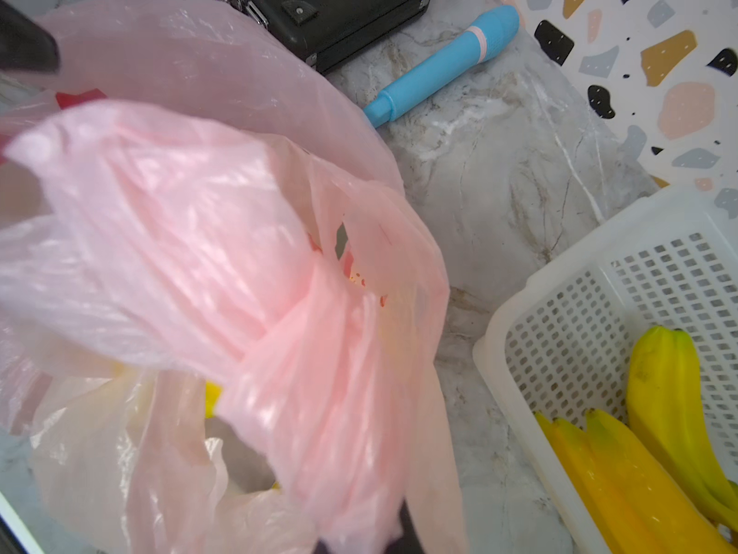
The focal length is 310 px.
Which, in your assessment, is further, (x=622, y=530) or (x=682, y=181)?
(x=682, y=181)

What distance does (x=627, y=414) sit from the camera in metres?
0.33

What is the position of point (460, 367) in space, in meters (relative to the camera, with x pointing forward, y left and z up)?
(0.315, -0.093, -0.086)

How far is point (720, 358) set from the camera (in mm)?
305

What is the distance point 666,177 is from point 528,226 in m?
0.23

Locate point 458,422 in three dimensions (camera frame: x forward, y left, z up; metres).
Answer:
(0.305, -0.088, -0.133)

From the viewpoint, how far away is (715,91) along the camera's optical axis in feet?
1.10

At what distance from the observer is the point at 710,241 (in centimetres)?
28.0

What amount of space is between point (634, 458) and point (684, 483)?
11.2cm

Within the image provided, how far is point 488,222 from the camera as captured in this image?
0.35 m

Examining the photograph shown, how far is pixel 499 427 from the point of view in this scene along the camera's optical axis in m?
0.31

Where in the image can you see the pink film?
(297, 335)

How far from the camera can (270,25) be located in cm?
28.5

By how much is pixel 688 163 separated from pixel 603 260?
182 millimetres

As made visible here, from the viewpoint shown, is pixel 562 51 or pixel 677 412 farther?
pixel 562 51

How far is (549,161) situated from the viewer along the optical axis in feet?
1.26

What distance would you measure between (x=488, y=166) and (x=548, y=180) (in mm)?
79

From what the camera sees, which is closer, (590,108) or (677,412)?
(677,412)
